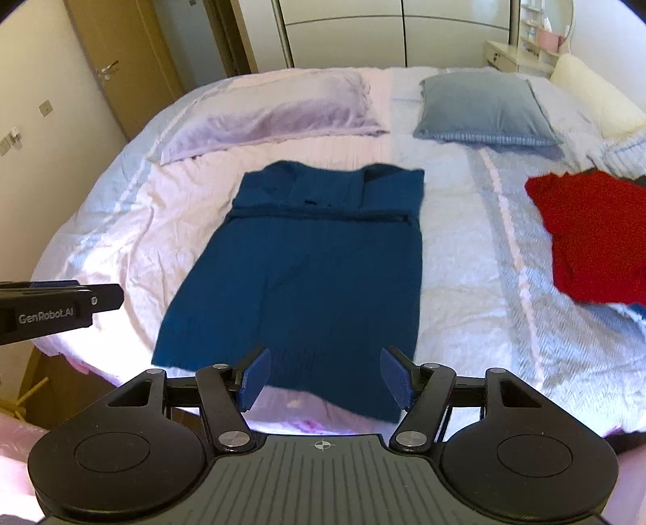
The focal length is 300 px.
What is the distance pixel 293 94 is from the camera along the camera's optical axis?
0.863 metres

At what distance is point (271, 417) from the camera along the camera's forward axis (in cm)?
43.8

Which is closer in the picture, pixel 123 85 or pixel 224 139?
pixel 224 139

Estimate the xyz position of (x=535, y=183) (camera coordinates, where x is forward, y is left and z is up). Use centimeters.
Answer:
(57.7, -54.5, 24.3)

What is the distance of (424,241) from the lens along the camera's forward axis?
54.0 cm

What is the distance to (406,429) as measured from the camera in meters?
0.061

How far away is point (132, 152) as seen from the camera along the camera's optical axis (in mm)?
1022

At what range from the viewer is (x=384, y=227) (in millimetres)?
573

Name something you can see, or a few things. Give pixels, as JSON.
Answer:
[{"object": "red garment", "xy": [594, 238]}]

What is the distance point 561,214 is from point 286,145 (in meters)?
0.763

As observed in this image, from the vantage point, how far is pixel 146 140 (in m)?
1.060

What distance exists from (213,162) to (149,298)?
0.510 meters

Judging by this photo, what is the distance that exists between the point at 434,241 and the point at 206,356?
18.00 inches

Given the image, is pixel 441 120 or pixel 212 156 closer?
pixel 441 120

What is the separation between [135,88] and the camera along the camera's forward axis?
1687 mm

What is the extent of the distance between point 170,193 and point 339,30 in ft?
5.919

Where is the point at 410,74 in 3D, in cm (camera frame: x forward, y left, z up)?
(106.4, -41.6, 91.3)

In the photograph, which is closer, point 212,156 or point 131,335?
point 131,335
